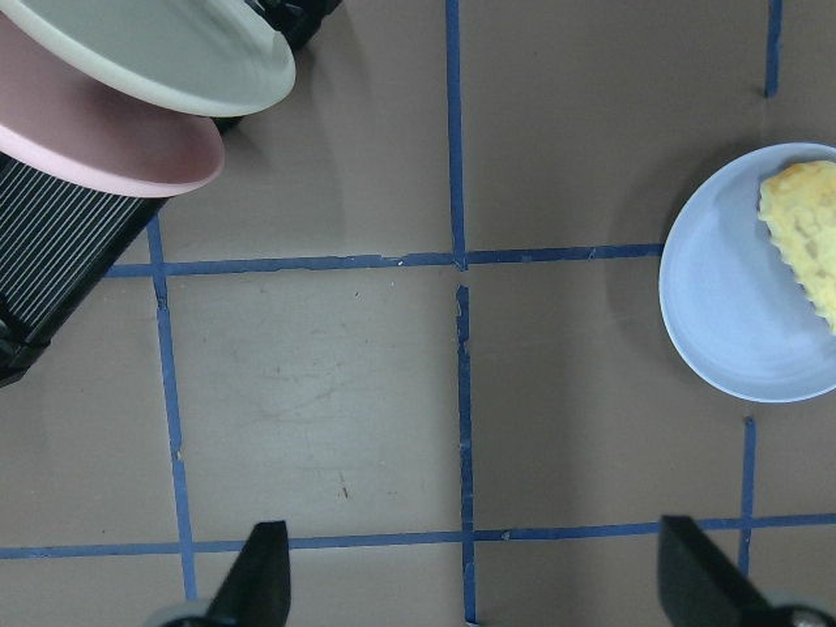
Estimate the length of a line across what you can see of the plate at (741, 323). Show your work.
Actual size ≈ 19.0 cm
Opposite edges: (747, 154), (747, 399)
Size in pixels = 399 − 154 = 245 px
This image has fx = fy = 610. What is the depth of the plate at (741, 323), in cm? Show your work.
Depth = focal length × actual size ÷ size in pixels = 610 × 19.0 ÷ 245 = 47.3 cm
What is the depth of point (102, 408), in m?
0.50
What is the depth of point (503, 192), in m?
0.48
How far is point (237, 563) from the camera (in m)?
0.12
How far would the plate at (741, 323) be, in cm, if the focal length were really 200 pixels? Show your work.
Depth = focal length × actual size ÷ size in pixels = 200 × 19.0 ÷ 245 = 15.5 cm
